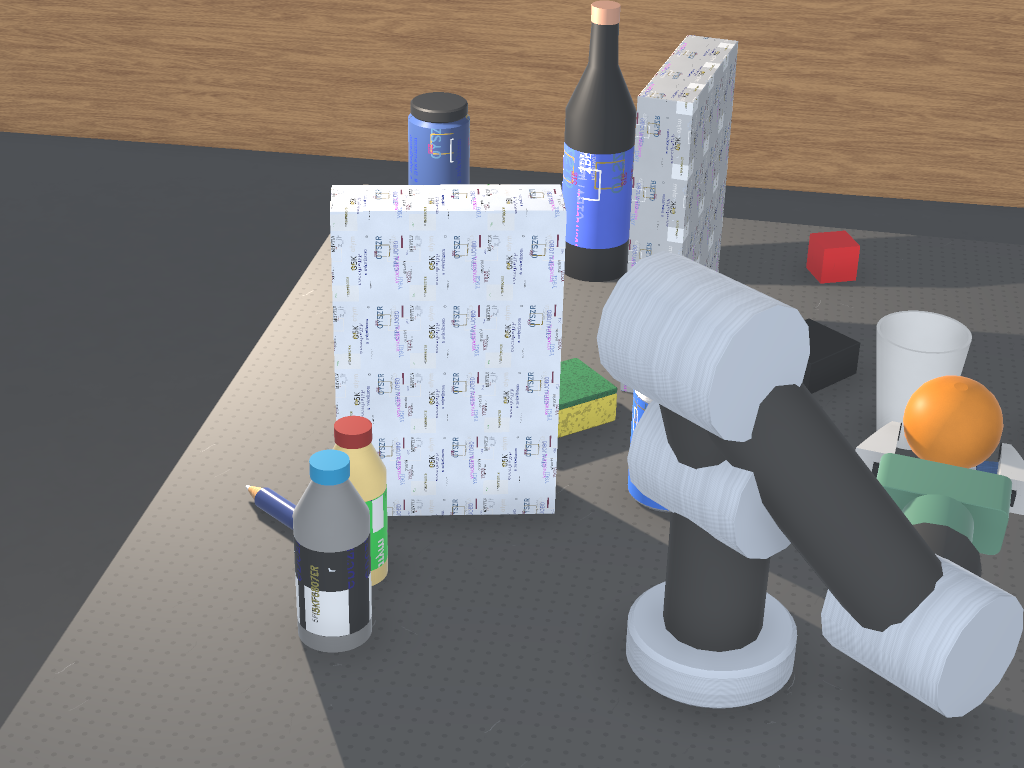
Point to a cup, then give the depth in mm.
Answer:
[914,365], 1598 mm

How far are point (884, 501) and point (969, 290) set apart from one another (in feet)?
2.545

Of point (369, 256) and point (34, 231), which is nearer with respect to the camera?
point (369, 256)

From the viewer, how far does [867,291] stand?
1.946 meters

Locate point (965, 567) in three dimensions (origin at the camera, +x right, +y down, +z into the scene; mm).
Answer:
(334, 135, 1304)

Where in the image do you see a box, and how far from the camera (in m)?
(452, 340), 1.455 m

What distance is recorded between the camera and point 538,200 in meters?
1.421

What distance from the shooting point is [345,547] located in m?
1.323

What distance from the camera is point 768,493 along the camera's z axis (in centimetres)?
122.3

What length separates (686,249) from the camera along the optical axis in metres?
1.666

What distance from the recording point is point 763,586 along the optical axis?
1.316 meters

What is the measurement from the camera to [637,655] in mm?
1336

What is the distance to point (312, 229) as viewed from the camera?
3.978 metres

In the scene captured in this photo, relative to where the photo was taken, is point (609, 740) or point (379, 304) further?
point (379, 304)

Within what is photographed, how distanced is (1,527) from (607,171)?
4.808 feet

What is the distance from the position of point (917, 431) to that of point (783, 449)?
309 millimetres

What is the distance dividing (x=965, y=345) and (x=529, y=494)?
42.2 centimetres

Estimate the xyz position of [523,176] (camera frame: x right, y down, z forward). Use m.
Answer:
(0.028, -0.501, 4.276)

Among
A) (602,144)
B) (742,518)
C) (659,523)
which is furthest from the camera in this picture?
(602,144)
